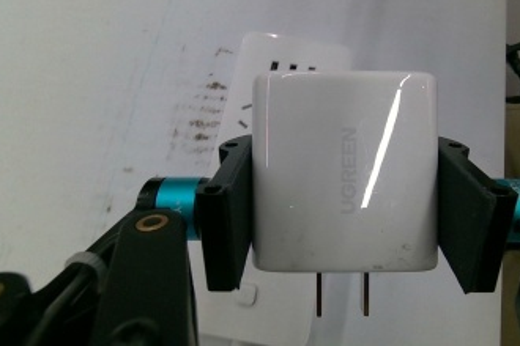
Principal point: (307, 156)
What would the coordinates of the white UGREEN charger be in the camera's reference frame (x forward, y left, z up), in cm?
(9.5, -1.0, 0.9)
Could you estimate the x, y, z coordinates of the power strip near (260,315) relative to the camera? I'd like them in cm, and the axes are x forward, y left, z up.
(20.6, 2.8, -9.7)
